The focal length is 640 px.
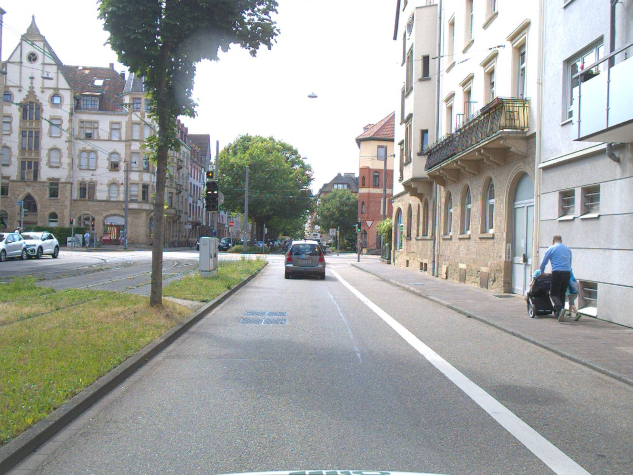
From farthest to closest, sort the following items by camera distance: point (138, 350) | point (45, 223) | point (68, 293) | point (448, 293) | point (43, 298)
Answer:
point (45, 223), point (448, 293), point (68, 293), point (43, 298), point (138, 350)

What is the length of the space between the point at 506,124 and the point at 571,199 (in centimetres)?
348

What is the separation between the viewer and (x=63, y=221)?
76244 millimetres

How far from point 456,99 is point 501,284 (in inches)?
377

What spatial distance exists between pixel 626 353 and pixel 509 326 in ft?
9.96

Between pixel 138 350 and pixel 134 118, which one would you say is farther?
pixel 134 118

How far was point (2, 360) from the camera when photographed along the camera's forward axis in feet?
24.4

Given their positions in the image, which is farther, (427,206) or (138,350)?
(427,206)

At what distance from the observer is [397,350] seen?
9.30 m

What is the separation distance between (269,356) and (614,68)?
25.7ft

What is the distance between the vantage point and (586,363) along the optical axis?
8.99 metres

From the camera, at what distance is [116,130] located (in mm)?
78030

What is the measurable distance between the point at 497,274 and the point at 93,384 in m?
17.0

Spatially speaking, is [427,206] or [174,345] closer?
[174,345]

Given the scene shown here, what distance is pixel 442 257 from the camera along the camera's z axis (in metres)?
29.1

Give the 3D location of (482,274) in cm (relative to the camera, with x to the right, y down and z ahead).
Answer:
(591, 127, 2290)

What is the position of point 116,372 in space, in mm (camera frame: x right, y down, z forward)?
(-2170, 1397, 6893)

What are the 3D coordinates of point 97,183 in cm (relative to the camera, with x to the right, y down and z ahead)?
(-2674, -631, 7764)

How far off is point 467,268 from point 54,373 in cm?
2014

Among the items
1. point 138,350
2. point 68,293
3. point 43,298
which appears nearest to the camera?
point 138,350

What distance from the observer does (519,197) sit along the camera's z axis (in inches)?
779

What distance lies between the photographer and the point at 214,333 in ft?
34.8

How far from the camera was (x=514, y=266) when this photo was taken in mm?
20199
